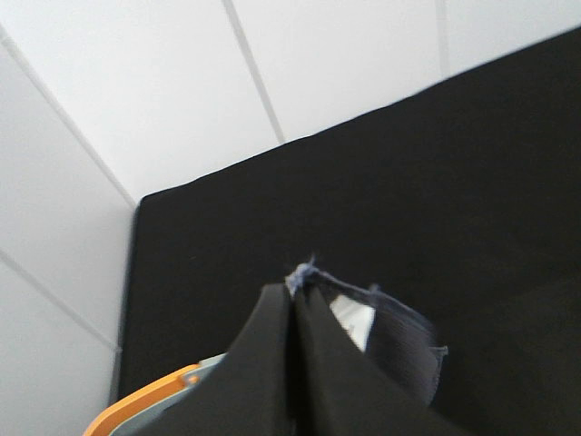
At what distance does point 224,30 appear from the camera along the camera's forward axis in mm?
793

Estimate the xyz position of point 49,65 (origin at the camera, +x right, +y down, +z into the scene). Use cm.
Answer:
(-39.9, -22.1, 75.5)

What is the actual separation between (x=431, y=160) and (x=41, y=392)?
2.358ft

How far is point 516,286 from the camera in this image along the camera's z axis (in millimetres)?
625

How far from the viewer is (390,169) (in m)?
0.86

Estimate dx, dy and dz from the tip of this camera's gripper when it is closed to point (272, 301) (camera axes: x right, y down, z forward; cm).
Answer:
(-0.4, -0.8, -1.7)

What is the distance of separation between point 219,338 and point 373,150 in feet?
1.56

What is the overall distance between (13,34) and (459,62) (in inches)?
33.44

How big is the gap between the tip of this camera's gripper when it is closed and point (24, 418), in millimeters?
577

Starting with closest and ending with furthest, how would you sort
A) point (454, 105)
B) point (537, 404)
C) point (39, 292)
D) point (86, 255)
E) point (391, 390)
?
point (391, 390)
point (537, 404)
point (39, 292)
point (86, 255)
point (454, 105)

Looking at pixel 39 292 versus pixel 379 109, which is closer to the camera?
pixel 39 292

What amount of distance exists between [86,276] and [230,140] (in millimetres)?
386

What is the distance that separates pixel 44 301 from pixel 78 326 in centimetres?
8.0

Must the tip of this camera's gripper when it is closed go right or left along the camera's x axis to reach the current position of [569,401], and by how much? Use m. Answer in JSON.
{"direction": "right", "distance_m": 0.320}

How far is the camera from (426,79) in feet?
3.23

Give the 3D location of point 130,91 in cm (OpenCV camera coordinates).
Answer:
(-28.8, -19.4, 82.0)

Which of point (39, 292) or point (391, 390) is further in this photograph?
point (39, 292)

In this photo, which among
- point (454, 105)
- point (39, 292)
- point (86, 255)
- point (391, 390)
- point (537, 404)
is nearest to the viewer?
point (391, 390)

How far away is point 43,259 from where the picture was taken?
0.65 m

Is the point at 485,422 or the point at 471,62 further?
the point at 471,62

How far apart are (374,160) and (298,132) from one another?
0.19 m

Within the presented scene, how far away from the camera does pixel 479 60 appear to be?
98.7cm

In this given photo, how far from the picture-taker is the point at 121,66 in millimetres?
786

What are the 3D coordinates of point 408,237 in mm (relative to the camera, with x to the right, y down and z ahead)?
(197, 65, 741)

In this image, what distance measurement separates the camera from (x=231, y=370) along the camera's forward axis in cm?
7.7

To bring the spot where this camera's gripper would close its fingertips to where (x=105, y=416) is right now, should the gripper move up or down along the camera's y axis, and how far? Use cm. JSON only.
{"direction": "down", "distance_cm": 20.8}

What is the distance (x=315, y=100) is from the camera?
0.94 metres
